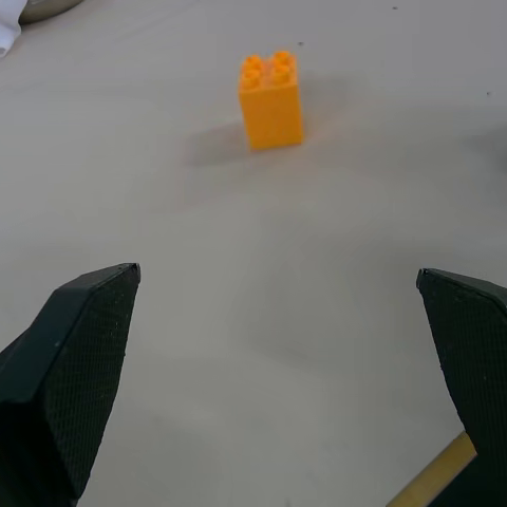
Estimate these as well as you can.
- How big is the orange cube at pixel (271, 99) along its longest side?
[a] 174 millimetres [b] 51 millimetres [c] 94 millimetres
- [b] 51 millimetres
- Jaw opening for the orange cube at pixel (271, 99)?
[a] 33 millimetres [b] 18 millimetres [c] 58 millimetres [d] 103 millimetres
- [a] 33 millimetres
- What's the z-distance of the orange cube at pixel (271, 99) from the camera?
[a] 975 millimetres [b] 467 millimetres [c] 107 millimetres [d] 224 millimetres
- [d] 224 millimetres
